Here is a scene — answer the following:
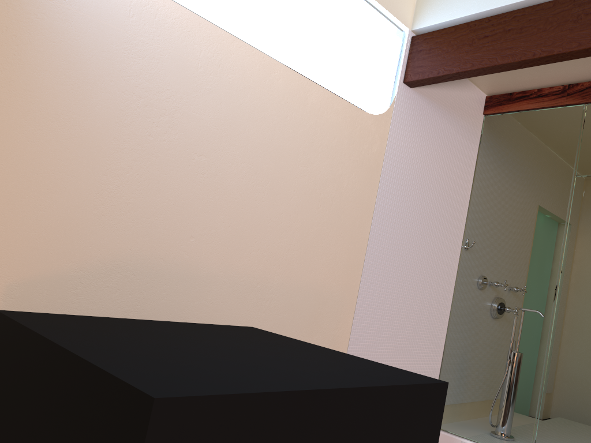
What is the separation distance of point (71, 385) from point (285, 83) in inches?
70.6

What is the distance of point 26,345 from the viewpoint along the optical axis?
1109 millimetres

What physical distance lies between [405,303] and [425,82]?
1330 mm

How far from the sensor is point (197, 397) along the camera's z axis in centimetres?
79

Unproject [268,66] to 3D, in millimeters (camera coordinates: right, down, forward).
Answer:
(-123, -787, 2296)

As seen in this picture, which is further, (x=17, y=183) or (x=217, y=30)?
(x=217, y=30)

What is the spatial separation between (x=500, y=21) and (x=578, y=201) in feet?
4.03

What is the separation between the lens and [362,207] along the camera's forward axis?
2818 millimetres

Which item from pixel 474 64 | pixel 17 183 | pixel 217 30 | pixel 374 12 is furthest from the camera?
pixel 374 12

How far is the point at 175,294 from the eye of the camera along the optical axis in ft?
6.65

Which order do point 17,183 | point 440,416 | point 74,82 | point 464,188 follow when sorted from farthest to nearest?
point 464,188, point 74,82, point 17,183, point 440,416

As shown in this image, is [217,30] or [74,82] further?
[217,30]

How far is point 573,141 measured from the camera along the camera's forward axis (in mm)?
3257

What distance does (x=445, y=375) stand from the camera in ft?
11.6

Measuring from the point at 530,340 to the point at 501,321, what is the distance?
0.70 ft

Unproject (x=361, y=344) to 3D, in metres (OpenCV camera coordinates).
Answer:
(0.37, 0.58, 2.91)

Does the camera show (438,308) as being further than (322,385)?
Yes

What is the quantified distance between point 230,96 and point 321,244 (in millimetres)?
872

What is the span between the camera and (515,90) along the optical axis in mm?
3597

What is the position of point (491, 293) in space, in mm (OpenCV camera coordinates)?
(1307, 343, 3412)

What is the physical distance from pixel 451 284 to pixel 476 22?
169 cm

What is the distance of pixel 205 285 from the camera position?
2126mm

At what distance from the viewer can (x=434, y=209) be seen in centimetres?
334
